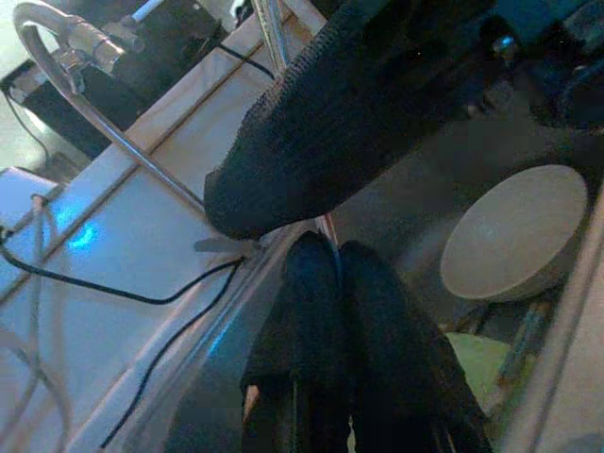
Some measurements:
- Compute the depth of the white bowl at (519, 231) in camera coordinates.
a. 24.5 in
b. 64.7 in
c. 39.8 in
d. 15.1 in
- d. 15.1 in
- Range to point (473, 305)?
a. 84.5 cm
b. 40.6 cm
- b. 40.6 cm
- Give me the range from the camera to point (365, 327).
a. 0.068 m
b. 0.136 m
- a. 0.068 m
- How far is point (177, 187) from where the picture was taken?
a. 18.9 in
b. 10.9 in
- a. 18.9 in
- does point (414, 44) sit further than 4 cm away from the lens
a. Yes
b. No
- a. Yes
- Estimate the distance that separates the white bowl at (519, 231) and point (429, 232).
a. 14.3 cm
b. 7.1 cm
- a. 14.3 cm
